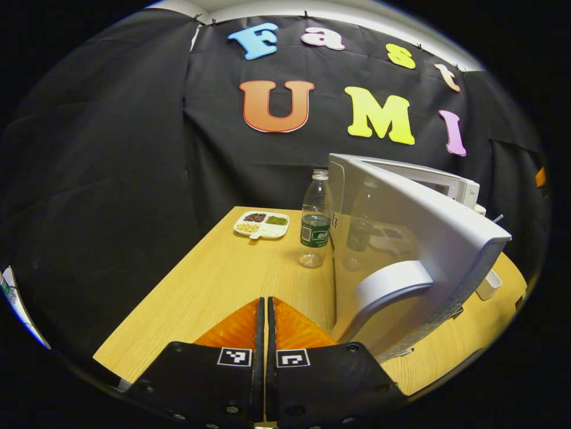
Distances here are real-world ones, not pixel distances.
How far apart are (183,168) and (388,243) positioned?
2.567ft

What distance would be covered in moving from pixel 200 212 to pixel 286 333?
0.804 metres

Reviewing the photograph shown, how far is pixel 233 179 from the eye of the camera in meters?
0.752

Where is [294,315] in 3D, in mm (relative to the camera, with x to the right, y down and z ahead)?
(7, 75, 109)

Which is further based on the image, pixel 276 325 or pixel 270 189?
pixel 270 189

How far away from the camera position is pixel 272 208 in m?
0.787

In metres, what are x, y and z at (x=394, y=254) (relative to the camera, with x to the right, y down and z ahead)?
(0.082, 0.033, 0.123)

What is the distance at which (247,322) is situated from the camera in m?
0.099

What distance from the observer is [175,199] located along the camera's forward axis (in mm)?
687

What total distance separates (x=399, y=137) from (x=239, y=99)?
0.726 m

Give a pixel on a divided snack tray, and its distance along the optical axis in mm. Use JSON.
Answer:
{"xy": [262, 224], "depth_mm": 550}

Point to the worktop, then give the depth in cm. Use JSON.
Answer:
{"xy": [227, 280], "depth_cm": 33.5}

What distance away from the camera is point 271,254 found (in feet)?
1.414

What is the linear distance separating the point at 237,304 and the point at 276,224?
311mm

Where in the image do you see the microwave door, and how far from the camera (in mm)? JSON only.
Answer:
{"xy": [417, 238], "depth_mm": 94}

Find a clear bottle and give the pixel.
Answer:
(315,220)

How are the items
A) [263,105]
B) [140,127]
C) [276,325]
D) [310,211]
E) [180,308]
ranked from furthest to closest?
[263,105]
[140,127]
[310,211]
[180,308]
[276,325]

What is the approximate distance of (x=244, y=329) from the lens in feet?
0.294

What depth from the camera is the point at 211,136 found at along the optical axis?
67.0 cm

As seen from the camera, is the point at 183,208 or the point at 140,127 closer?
the point at 140,127

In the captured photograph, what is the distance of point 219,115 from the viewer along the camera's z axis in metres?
0.650
